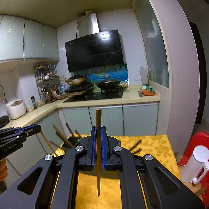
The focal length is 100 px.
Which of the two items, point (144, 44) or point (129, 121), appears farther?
point (144, 44)

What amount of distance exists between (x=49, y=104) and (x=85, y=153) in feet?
4.572

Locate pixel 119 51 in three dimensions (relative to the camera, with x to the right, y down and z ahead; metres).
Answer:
(0.217, -0.719, 1.200)

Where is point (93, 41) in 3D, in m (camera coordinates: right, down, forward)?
(-0.140, -0.900, 1.204)

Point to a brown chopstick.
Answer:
(98, 152)

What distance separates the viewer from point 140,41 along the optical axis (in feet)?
3.909

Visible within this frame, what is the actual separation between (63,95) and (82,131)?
0.623 metres

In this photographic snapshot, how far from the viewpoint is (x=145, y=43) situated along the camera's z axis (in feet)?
3.542

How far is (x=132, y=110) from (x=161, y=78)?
0.442 metres

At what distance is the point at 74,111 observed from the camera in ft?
3.715

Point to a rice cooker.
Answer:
(16, 108)

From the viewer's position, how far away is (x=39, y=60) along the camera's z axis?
1076 mm

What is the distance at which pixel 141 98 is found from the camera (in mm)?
937

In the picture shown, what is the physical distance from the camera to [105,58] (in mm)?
1275

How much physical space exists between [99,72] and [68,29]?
1.019 metres

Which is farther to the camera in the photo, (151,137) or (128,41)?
(128,41)

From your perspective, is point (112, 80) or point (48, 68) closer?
point (112, 80)

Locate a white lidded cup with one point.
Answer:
[196,164]

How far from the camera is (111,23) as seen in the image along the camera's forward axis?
1.167 meters

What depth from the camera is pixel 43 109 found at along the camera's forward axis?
1.064m
